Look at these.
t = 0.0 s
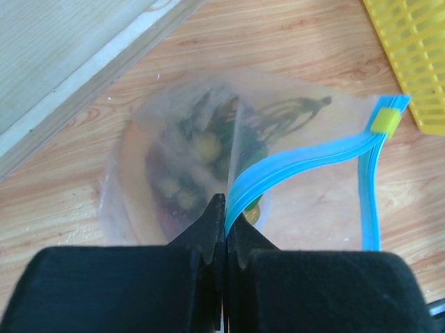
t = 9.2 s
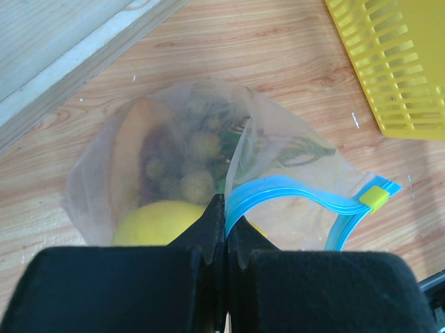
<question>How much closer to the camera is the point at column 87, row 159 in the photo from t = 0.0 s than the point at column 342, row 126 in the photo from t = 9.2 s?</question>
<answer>81 millimetres</answer>
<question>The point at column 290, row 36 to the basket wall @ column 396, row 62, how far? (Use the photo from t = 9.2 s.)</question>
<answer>Roughly 141 millimetres</answer>
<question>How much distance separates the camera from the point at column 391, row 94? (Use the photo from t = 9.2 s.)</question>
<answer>Roughly 359 millimetres</answer>
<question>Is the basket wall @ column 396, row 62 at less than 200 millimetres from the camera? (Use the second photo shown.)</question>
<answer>No</answer>
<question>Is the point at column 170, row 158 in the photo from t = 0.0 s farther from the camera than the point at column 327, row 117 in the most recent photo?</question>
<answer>No</answer>
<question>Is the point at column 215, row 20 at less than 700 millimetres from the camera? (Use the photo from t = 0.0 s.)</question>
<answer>Yes</answer>
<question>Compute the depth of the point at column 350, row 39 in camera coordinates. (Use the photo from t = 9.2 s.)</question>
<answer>Roughly 372 millimetres</answer>
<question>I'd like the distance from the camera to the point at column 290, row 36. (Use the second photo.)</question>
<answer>Roughly 377 millimetres</answer>
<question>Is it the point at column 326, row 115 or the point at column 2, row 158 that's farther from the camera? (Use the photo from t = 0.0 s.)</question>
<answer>The point at column 326, row 115</answer>
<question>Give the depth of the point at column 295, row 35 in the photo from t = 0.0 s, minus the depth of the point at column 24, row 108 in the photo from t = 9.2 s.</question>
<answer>107 millimetres</answer>
